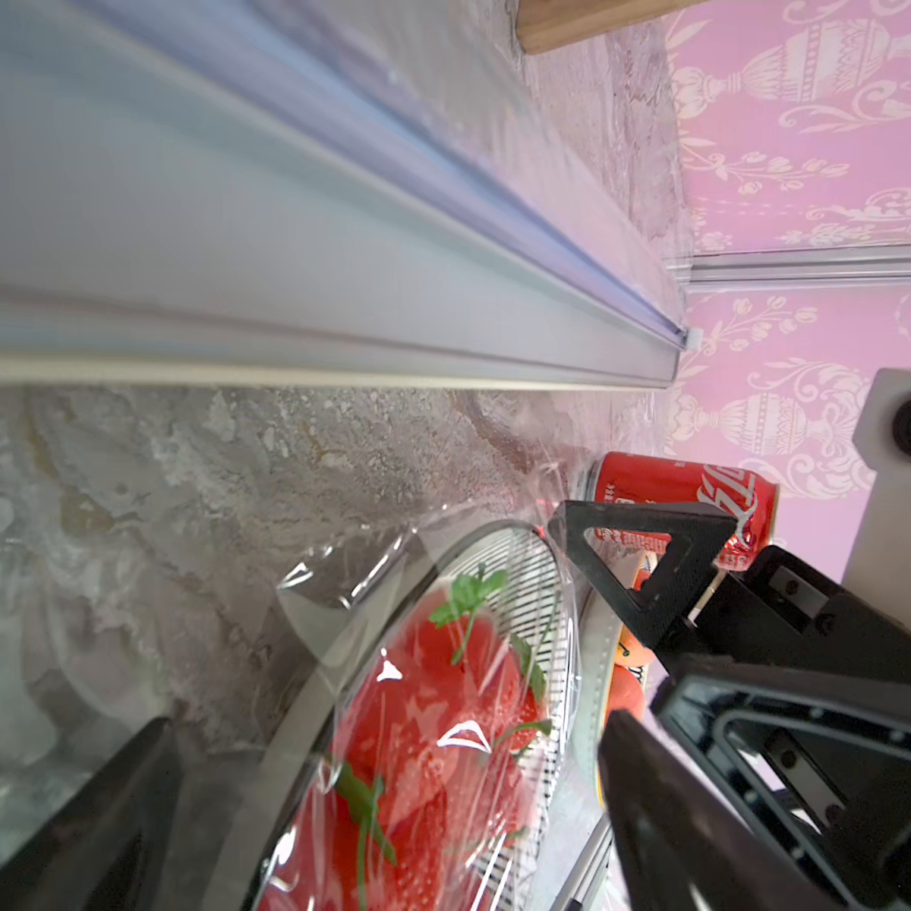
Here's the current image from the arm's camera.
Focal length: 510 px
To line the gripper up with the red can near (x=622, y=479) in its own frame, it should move 0.168 metres right and 0.100 metres down.
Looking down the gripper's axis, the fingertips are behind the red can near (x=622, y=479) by 0.260 metres.
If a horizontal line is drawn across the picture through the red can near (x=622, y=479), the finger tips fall below it.
